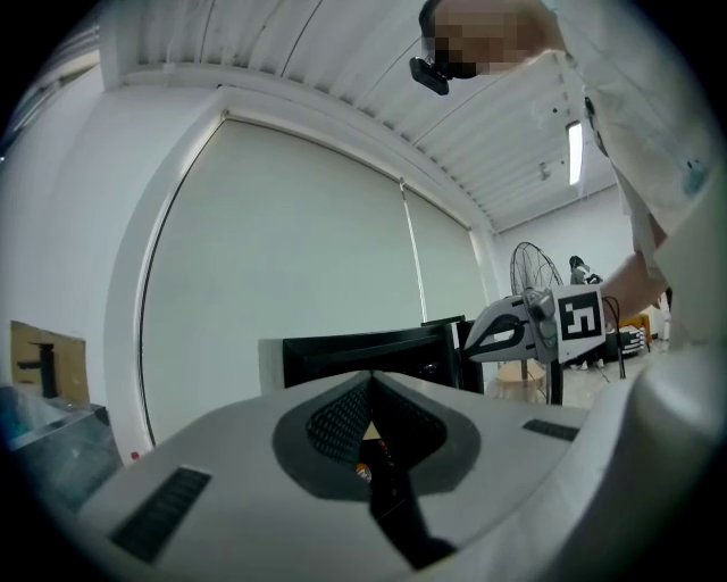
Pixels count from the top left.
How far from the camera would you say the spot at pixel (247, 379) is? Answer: 0.610m
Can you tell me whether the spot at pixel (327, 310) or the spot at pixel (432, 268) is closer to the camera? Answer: the spot at pixel (327, 310)
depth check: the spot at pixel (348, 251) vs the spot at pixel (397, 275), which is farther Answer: the spot at pixel (397, 275)
